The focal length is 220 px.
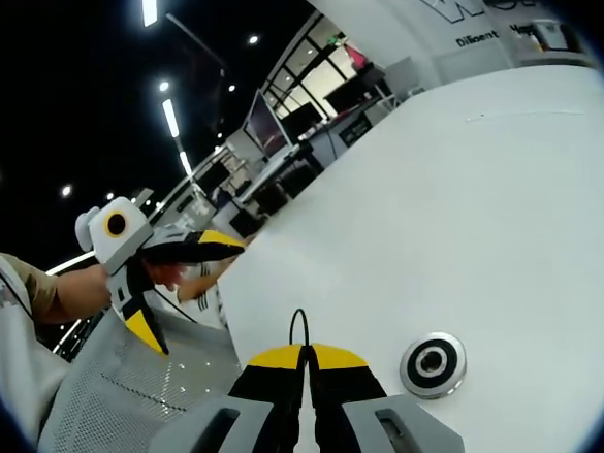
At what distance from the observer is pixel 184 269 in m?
0.24

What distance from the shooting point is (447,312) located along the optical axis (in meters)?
0.12

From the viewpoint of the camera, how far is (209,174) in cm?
320.5

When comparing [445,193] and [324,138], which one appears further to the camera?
[324,138]

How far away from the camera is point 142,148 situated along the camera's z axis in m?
2.57

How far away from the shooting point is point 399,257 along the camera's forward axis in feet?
0.67

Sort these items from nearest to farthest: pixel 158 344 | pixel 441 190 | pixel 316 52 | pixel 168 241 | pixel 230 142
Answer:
pixel 158 344, pixel 168 241, pixel 441 190, pixel 316 52, pixel 230 142

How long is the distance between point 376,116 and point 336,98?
1.15 metres

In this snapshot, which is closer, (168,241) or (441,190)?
(168,241)

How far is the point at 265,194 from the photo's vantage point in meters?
3.05

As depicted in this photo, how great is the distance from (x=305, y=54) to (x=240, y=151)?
2559mm

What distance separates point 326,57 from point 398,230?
138.26 inches

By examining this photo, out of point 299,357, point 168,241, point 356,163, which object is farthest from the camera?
point 356,163

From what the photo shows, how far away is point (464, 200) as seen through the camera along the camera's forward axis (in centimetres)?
19.1

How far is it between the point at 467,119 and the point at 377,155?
0.776 feet

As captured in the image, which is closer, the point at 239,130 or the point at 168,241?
the point at 168,241

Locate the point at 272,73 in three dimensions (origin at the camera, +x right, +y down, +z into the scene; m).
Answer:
(-0.559, -2.792, 3.248)

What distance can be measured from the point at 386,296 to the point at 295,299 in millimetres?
123

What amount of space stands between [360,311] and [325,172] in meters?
0.52

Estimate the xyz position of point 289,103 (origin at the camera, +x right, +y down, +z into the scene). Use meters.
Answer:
(-0.252, -2.399, 3.776)

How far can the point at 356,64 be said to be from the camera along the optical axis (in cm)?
175.9

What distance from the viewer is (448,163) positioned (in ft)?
0.85

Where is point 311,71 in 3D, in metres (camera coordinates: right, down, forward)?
(0.136, -2.588, 2.973)
